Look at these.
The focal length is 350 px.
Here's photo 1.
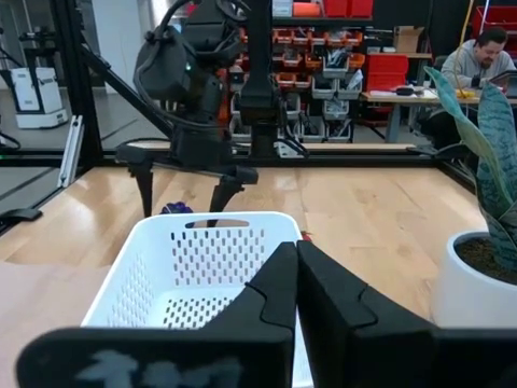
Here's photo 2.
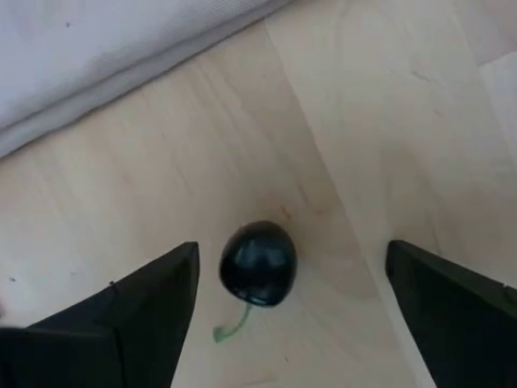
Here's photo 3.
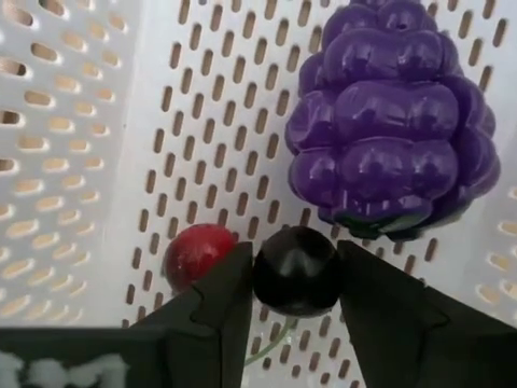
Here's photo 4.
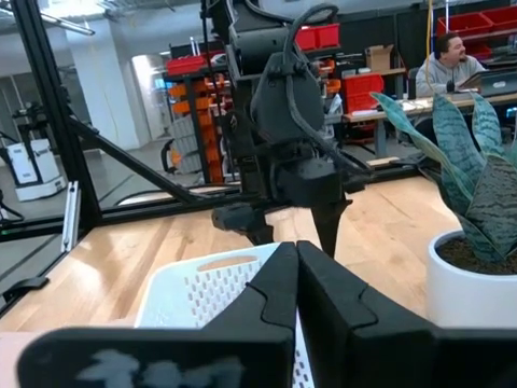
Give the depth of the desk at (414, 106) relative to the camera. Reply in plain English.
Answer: That's 2.23 metres.
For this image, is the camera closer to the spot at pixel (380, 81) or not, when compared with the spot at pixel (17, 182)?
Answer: yes
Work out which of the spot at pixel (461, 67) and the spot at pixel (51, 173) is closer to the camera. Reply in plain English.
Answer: It looks like the spot at pixel (461, 67) is nearer.
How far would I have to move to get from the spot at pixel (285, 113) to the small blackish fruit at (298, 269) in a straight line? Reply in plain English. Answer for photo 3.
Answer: 0.05 metres or so.
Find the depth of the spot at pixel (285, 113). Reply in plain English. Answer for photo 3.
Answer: 0.12 metres from the camera.
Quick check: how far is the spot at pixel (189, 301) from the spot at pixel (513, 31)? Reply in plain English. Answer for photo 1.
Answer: My estimate is 4.71 metres.
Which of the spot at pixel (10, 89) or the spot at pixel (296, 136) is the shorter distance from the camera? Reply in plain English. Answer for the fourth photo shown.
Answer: The spot at pixel (296, 136) is closer to the camera.
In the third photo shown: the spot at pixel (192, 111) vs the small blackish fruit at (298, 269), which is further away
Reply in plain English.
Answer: The spot at pixel (192, 111).
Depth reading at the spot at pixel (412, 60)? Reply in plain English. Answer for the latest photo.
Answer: 3.72 metres from the camera.
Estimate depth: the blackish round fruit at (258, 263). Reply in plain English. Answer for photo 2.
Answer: Approximately 0.10 metres.
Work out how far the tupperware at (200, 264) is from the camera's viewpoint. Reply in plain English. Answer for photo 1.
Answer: The tupperware at (200, 264) sits about 0.35 metres away.
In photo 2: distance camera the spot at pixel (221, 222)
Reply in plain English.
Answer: The depth is 0.11 metres.
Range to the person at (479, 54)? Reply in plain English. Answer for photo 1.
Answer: It's about 2.41 metres away.
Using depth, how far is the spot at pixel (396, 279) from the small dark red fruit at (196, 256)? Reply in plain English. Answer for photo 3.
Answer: About 0.06 metres apart.
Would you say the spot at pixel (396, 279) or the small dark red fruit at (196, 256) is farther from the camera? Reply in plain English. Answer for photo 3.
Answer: The small dark red fruit at (196, 256) is further.
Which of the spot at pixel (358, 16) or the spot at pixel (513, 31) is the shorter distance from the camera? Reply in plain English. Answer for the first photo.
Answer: I'd say the spot at pixel (358, 16).
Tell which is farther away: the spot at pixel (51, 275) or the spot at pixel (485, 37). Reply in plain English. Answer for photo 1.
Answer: Probably the spot at pixel (485, 37).
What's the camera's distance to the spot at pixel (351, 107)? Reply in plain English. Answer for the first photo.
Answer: Its depth is about 2.15 metres.
